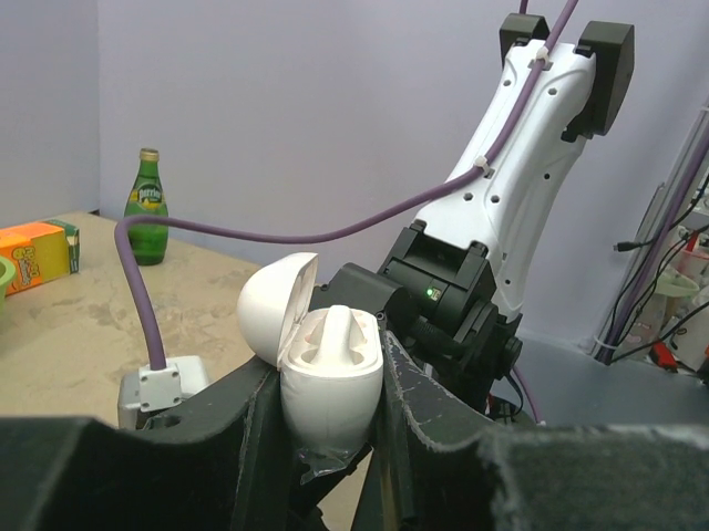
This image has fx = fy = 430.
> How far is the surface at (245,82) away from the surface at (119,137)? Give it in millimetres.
around 304 millimetres
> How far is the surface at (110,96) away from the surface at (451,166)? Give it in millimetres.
around 671 millimetres
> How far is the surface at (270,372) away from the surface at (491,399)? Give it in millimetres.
around 523 millimetres
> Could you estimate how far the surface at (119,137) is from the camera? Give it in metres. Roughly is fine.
around 0.86 metres
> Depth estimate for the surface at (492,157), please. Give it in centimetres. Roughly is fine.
around 30 centimetres
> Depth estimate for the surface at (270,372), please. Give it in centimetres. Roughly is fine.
around 10 centimetres
